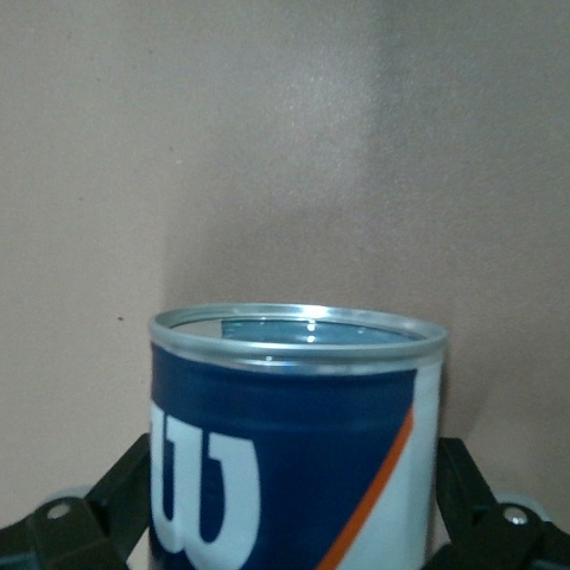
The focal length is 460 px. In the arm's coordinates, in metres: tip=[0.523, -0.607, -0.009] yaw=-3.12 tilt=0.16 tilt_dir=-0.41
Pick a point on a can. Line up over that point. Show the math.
Can: at (295, 412)
Spot straight below the gripper: (302, 463)
Offset right in the image ≈ 0.015 m
Offset up in the image ≈ 0.040 m
Image right, in the arm's axes = (cos(yaw), sin(yaw)) = (cos(-3.12), sin(-3.12)) = (-1.000, -0.022)
Image up, in the arm's axes = (-sin(yaw), cos(yaw)) = (0.022, -1.000)
Move = offset right × image right + offset up × image up = 0.015 × (-1.000, -0.022) + 0.040 × (0.022, -1.000) = (-0.014, -0.040) m
Goal = tip + move = (0.523, -0.607) + (-0.014, -0.040) = (0.509, -0.647) m
Length of the move = √((-0.014)² + (-0.040)²) = 0.042 m
Lined up to begin with (within 0.02 m)? 0.042 ≥ 0.02, so no
